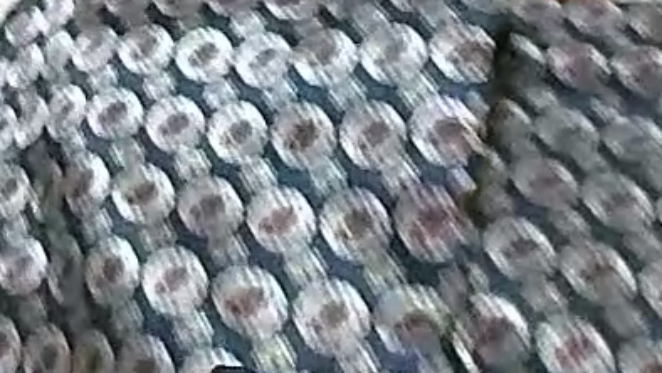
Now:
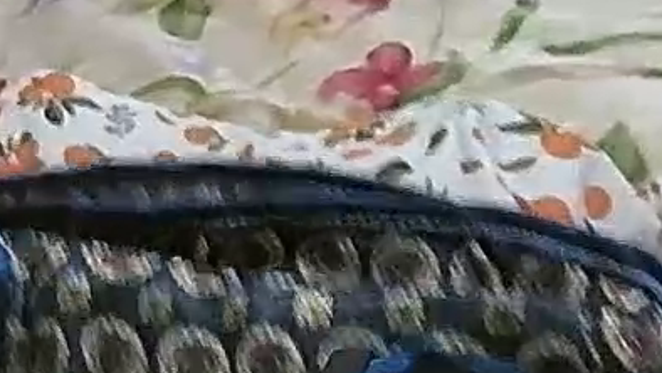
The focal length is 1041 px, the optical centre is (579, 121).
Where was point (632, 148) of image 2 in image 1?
out of view
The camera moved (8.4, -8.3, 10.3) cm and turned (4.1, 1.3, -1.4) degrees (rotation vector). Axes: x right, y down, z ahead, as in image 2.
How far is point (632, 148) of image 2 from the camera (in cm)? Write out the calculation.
Match in image 1: out of view, so can't triangulate
Depth by eye ≈ 74.5 cm
